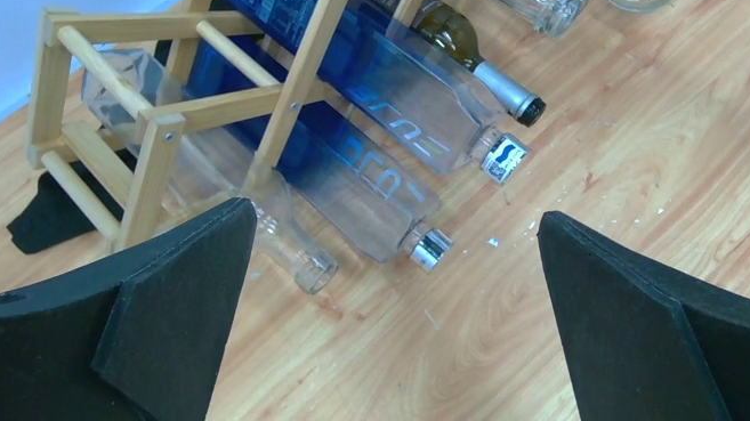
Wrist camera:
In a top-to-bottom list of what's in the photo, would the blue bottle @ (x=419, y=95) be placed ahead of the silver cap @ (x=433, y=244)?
Yes.

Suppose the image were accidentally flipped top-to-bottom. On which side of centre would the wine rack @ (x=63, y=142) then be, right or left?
Left.

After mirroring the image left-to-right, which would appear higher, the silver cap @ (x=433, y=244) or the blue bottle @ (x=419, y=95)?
The blue bottle.

